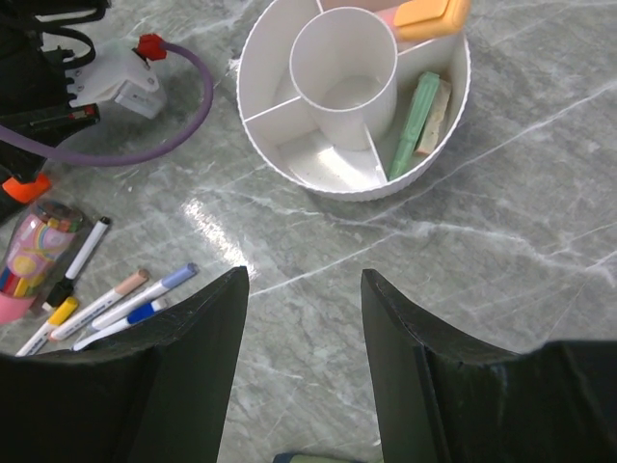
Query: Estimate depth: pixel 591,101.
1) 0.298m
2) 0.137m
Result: 1) 0.298m
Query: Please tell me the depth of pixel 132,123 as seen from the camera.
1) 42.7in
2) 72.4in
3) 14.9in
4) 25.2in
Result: 3) 14.9in
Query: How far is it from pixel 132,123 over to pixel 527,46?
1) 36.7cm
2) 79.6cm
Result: 1) 36.7cm
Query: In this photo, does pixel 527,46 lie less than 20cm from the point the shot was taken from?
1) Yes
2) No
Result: 2) No
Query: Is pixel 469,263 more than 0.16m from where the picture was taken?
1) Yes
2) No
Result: 1) Yes
